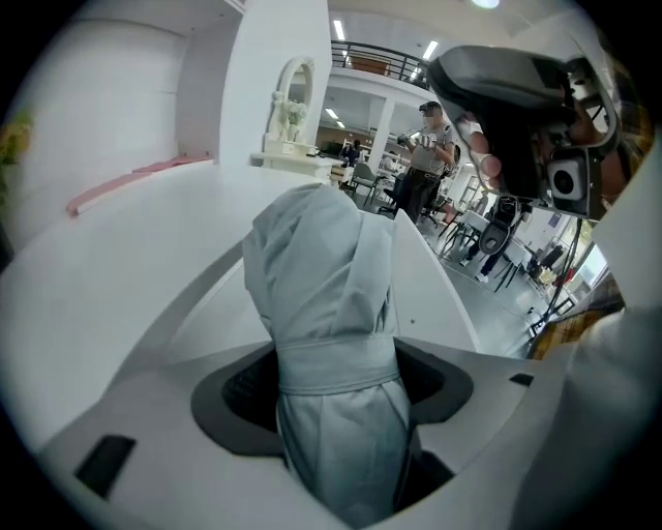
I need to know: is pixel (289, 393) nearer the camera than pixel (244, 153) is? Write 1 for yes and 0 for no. 1
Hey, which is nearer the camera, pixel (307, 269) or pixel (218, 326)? Pixel (307, 269).
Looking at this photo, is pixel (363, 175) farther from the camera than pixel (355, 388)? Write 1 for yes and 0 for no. 1
